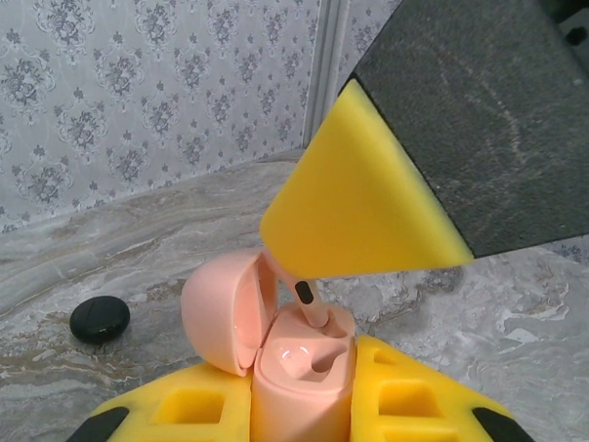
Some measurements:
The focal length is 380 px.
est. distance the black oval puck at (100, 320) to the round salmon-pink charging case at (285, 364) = 311 mm
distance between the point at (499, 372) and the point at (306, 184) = 388 mm
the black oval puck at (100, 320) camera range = 331 mm
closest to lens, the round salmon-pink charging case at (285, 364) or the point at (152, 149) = the round salmon-pink charging case at (285, 364)
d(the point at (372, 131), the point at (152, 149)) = 577 mm
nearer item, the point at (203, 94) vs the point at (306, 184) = the point at (306, 184)
